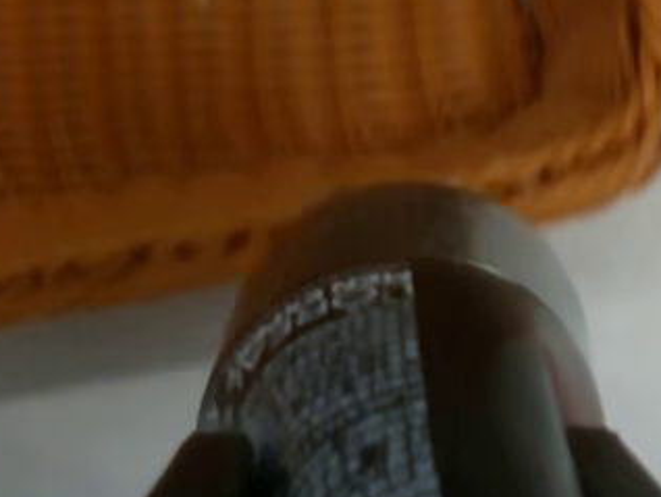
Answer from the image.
The surface at (96, 460): how much farther than the surface at (277, 229), in centimeters? Roughly is fine.

It's 10 centimeters deeper.

Please tell me whether the surface at (7, 460) or the surface at (616, 25) is farther from the camera.

My answer is the surface at (7, 460).

How far does the camera sit from the surface at (219, 111), in centimeters? Roughly is fine.

Around 37 centimeters.

Could you estimate how far the surface at (190, 329) is from the camera, in centimeters? Roughly is fine.

The depth is 38 centimeters.

Range to the surface at (275, 159), in centimeters? Roughly is fine.

I'd say 36 centimeters.

Estimate the true distance between the surface at (616, 25) and the surface at (275, 159). [centimeters] Roughly is fine.

12 centimeters

